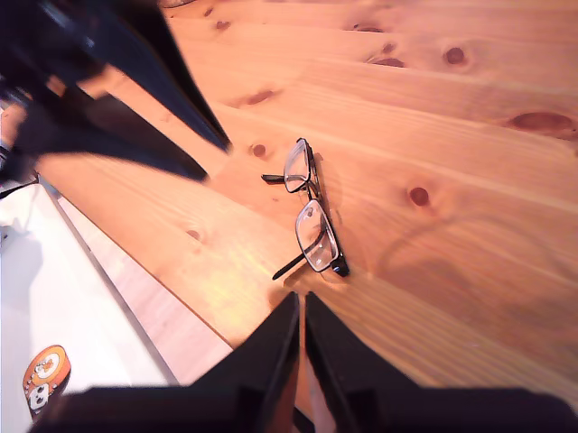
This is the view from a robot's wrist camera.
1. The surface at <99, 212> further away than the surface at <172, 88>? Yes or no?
Yes.
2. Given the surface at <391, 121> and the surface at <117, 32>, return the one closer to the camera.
The surface at <117, 32> is nearer the lens.
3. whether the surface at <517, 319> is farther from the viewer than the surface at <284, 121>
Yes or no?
No.
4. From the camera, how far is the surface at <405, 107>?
Roughly 336 millimeters.
